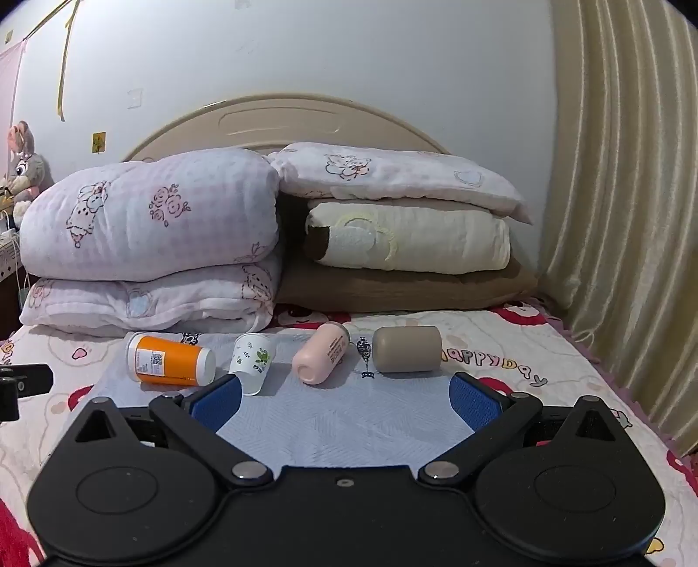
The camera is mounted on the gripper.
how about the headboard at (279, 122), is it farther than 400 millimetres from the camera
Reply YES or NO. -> YES.
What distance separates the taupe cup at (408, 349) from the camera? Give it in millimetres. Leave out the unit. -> 495
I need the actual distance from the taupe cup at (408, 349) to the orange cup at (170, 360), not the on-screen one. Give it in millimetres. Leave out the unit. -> 362
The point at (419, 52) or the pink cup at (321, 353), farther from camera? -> point at (419, 52)
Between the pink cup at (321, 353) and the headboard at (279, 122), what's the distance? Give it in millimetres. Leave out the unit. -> 806
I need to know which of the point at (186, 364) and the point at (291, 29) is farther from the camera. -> point at (291, 29)
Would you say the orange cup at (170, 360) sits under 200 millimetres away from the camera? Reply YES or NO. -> NO.
